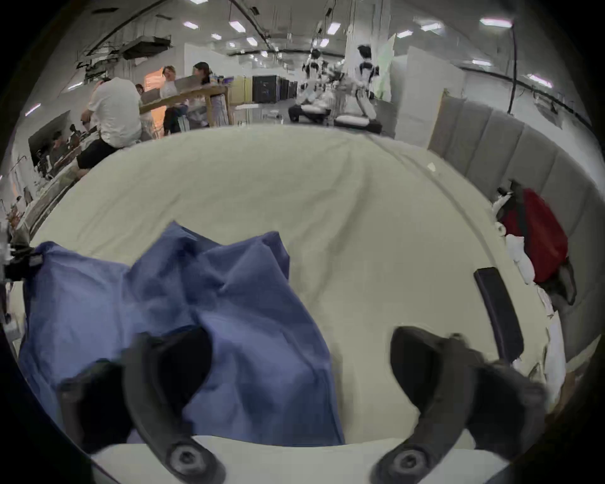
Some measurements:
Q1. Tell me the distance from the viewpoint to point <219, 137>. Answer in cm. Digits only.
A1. 53

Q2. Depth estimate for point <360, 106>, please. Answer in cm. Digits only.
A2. 206

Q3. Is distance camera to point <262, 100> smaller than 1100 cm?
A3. yes

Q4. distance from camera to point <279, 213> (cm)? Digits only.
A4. 24

